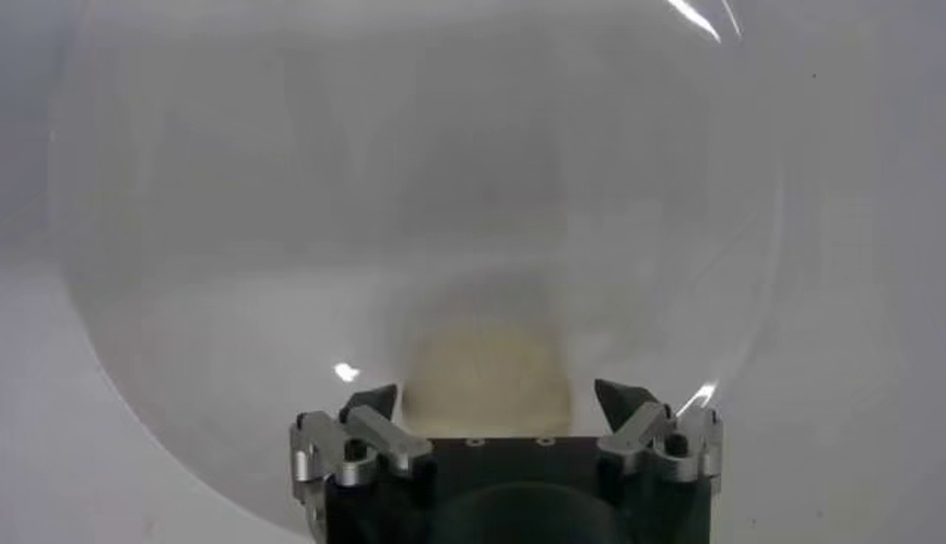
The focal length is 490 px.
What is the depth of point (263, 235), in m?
0.216
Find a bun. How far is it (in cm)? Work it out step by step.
Location: (487, 379)
Opposite edges: (404, 382), (568, 379)
Size in pixels = sqrt((568 - 404)**2 + (382 - 379)**2) = 164 px
Actual size ~ 8.1 cm
Distance from the camera = focal length * actual size / size in pixels = 490 * 8.1 / 164 = 24.2 cm
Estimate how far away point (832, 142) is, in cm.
25.6
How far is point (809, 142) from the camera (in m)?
0.254
